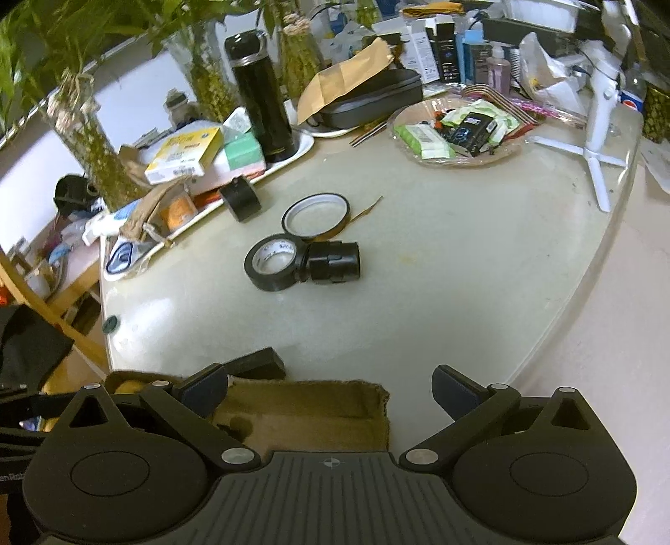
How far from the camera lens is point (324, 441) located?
222 millimetres

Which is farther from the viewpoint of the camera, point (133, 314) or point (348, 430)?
point (133, 314)

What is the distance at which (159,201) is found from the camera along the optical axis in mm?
383

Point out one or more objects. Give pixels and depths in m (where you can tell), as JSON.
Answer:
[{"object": "white tripod", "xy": [595, 122]}, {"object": "dark flat block", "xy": [256, 363], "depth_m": 0.253}, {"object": "black cylinder", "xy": [241, 197], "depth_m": 0.393}, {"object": "thin tape ring", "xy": [316, 216]}, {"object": "black tape roll", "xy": [277, 262], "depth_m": 0.363}]

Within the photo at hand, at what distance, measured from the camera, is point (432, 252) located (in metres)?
0.33

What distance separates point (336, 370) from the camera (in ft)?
0.88

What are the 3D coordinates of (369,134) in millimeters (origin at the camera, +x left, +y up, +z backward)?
(-67, 282, -512)

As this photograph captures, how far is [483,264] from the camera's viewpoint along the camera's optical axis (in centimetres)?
30.1

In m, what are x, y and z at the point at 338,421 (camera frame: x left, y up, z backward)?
(-0.005, -0.100, -0.228)

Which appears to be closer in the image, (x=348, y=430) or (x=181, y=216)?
(x=348, y=430)

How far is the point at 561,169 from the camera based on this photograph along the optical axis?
1.202 ft

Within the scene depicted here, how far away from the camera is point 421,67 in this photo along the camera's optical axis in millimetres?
571

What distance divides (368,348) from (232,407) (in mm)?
130

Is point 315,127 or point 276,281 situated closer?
point 276,281

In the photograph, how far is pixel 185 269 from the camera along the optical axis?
400 millimetres

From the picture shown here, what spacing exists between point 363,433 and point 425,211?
10.58 inches

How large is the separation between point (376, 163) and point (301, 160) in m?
0.14

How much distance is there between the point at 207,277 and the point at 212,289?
0.03 meters
